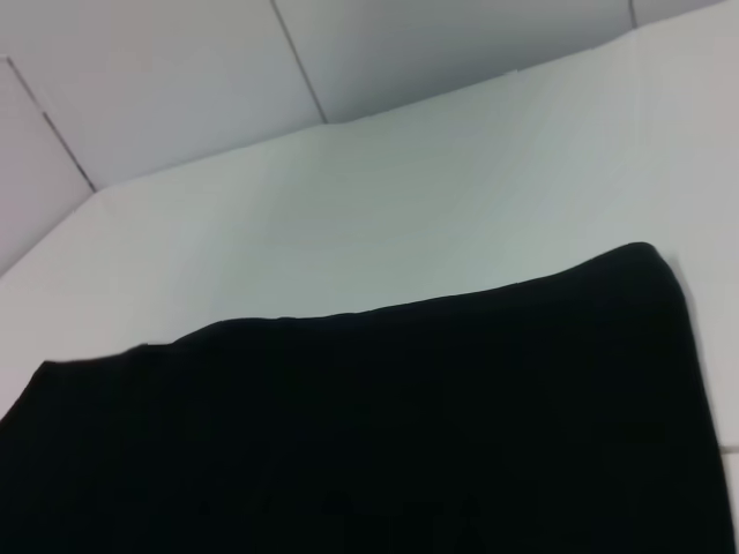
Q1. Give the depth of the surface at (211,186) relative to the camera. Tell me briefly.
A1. Around 90.6 centimeters.

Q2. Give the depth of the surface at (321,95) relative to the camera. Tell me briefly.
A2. Around 91.3 centimeters.

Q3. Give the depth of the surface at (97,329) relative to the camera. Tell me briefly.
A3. Around 66.6 centimeters.

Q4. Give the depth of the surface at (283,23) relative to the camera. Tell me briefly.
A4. Around 86.7 centimeters.

